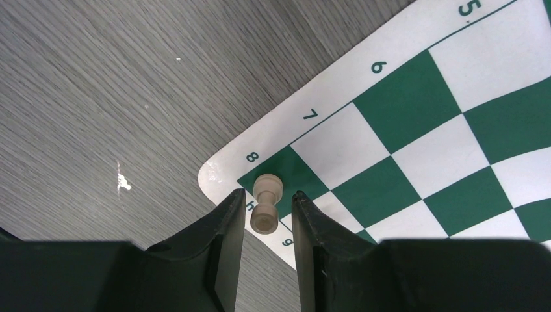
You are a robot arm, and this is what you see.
1. Distance of the board @ <423, 130> from the lens in meters? Round it. Tell me briefly.
It's about 0.14m away.
2. What's the distance from my viewpoint to point <316, 181> in meters? Round it. Tell me briefly.
Roughly 0.15m.
3. From where the camera sits, does point <293, 142> lie nearer than point <13, 180>?
Yes.
4. Please verify whether the lens is less than 0.07m from point <506, 136>.
No.
5. Report the depth value at point <163, 181>. (Unit: meters) Round it. Tell me briefly.
Estimated at 0.16m.
6. Quick check: how far is point <506, 136> from the board @ <423, 130> in meters? Round it. Tell me briefly.
0.04m
7. What depth would a depth sensor at the camera report for point <428, 17> in meters? Round it. Tell me briefly.
The camera is 0.11m from point <428, 17>.
